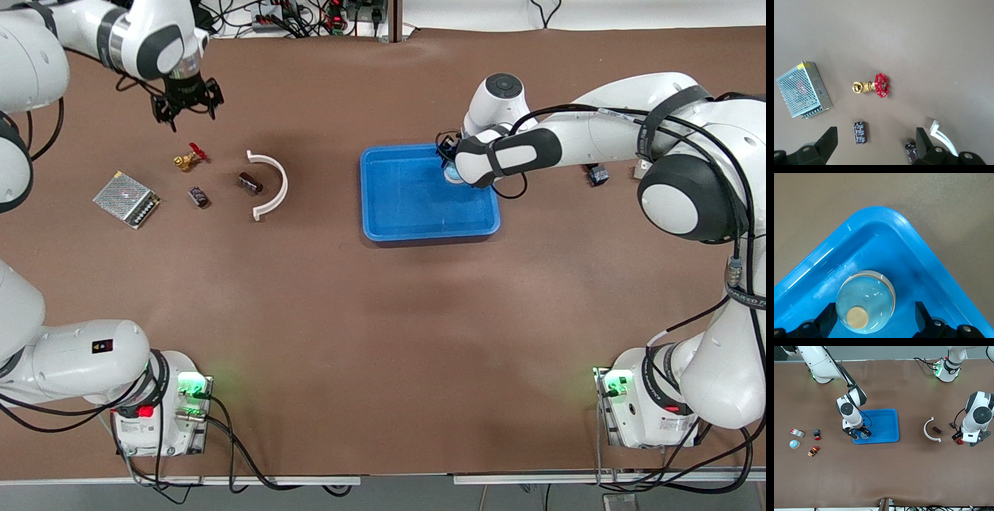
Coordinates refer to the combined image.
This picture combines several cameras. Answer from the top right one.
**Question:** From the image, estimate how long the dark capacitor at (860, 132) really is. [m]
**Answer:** 0.052 m

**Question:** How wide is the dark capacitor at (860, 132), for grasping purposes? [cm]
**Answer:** 2.8 cm

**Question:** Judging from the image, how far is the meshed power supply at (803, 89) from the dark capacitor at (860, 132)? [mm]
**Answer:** 174 mm

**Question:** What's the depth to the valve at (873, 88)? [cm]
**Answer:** 28.4 cm

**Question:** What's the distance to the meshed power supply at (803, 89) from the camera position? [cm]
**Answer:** 32.4 cm

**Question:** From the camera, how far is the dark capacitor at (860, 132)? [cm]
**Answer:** 30.9 cm

